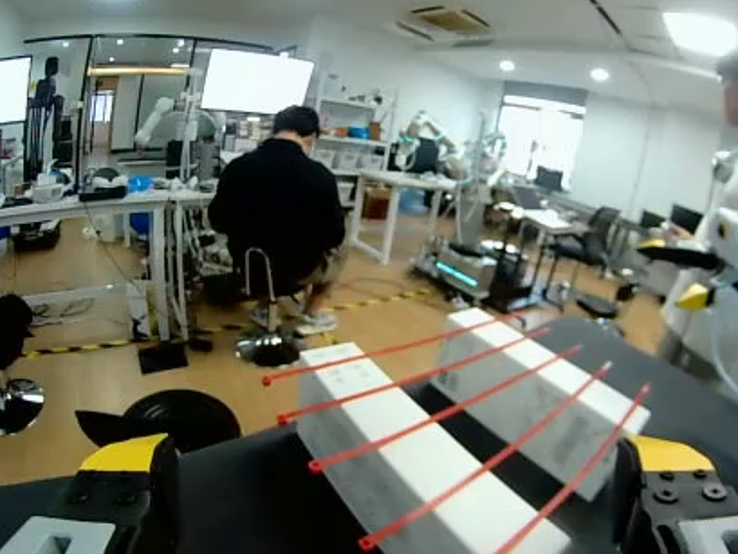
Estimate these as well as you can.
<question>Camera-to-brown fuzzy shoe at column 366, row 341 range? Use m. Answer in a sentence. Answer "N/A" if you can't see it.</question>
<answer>N/A</answer>
